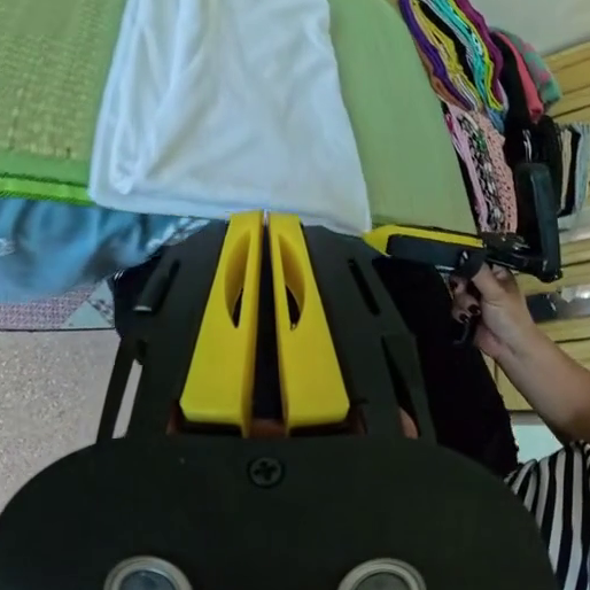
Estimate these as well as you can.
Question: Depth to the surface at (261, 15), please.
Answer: 34.9 cm

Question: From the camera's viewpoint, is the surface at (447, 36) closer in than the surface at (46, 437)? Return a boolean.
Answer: false

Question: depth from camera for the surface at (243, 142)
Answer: 30.2 cm

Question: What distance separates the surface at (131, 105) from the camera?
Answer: 22.2 cm

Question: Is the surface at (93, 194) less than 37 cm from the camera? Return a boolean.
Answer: true

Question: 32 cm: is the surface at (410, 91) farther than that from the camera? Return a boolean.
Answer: true

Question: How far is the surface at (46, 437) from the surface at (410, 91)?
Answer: 147.2 cm

